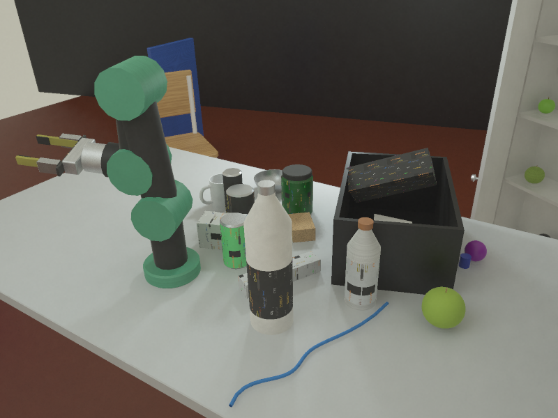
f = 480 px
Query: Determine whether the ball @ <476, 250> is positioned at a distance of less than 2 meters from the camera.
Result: yes
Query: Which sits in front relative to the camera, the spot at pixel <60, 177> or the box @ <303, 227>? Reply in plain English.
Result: That's the box @ <303, 227>.
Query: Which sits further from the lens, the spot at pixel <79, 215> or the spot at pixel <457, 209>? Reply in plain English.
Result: The farther one is the spot at pixel <79, 215>.
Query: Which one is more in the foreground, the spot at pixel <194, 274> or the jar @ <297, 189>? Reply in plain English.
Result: The spot at pixel <194, 274> is closest.
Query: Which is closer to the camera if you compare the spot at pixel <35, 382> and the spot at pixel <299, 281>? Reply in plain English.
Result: Looks like the spot at pixel <299, 281>.
